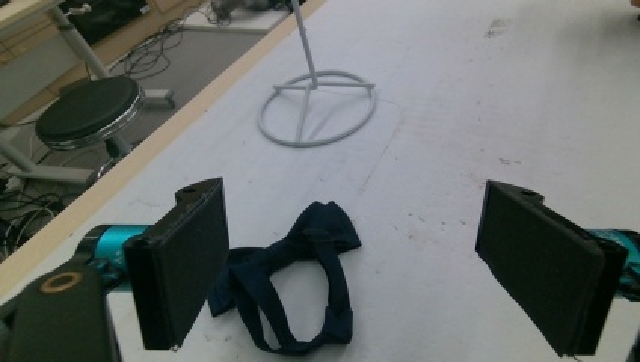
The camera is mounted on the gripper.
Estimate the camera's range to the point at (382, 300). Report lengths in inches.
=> Close to 8.6 inches.
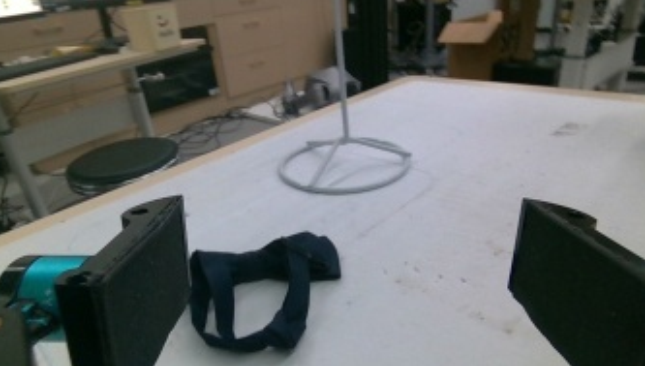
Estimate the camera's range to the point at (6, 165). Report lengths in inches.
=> Close to 90.6 inches.
